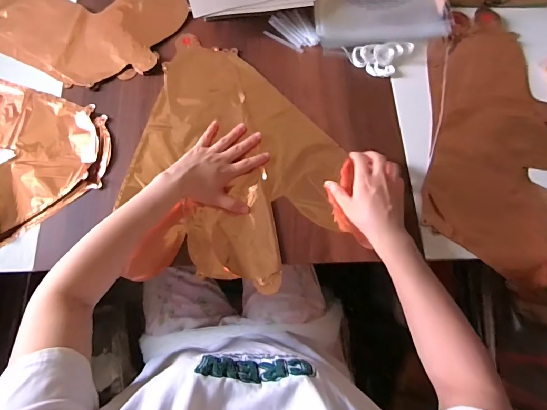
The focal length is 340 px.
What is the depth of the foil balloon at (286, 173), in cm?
54.5
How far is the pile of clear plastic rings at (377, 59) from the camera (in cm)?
57.9
